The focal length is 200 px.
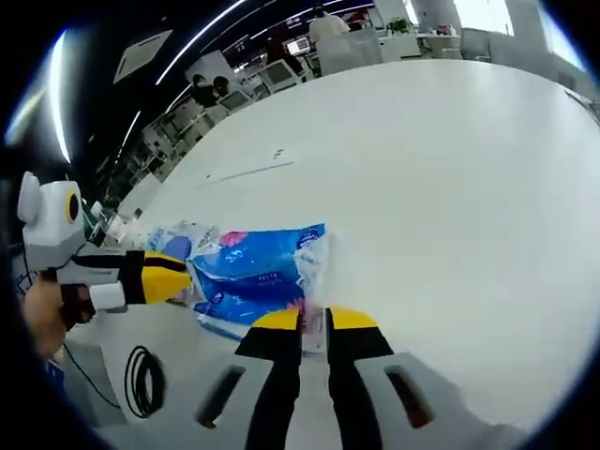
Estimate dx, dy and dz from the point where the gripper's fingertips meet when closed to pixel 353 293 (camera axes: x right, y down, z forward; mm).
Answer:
(21, -3, 4)

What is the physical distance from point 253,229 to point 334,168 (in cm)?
11.8

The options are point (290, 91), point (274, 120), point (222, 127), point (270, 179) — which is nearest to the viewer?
point (270, 179)

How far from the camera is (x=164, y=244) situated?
0.285 m

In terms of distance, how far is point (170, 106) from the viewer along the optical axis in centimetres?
369.3

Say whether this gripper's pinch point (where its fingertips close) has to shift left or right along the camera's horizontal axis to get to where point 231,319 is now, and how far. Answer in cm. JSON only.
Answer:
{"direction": "left", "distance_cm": 8.2}

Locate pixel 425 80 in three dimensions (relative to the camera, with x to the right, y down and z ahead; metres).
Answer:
(0.270, -0.326, 0.312)

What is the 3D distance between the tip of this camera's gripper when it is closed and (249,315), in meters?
0.071

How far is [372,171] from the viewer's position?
0.198 meters

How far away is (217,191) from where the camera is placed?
32.8 centimetres

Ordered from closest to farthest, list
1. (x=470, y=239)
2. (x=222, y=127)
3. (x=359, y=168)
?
(x=470, y=239)
(x=359, y=168)
(x=222, y=127)

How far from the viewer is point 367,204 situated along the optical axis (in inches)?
6.87

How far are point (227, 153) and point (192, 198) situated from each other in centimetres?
15.0

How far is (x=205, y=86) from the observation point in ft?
8.109

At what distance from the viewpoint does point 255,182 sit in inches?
11.27

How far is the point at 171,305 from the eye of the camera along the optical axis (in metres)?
0.202

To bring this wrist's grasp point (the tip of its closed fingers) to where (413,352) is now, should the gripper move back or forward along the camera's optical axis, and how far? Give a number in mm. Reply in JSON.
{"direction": "back", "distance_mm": 39}

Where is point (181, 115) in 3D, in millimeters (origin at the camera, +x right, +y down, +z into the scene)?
(-3453, -2827, 3964)

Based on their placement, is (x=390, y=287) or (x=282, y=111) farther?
(x=282, y=111)

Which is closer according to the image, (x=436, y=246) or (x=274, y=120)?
(x=436, y=246)

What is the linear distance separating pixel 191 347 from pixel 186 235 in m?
0.170

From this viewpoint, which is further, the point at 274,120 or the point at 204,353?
the point at 274,120

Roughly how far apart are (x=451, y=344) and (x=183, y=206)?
484 millimetres

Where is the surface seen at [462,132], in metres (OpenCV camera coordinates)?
(0.195, -0.111, 0.176)

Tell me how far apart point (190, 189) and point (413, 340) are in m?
0.501

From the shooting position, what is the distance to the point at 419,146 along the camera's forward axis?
0.192 meters

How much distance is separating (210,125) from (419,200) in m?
4.494
